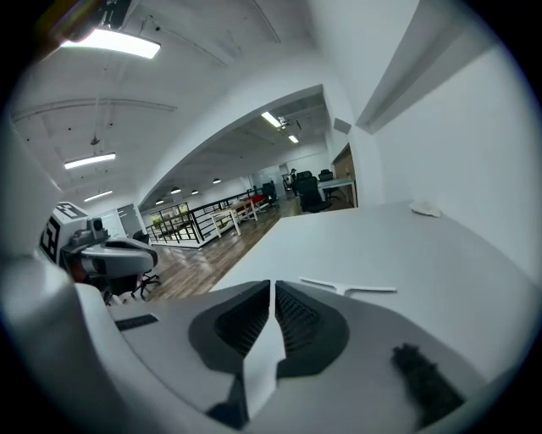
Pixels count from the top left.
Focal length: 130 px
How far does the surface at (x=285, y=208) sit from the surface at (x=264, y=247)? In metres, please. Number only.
4.294
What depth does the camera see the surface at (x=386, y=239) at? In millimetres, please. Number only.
392
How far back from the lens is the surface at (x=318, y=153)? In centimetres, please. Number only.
474.2
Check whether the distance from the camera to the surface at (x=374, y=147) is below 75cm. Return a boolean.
False
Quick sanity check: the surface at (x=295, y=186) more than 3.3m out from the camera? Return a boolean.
False
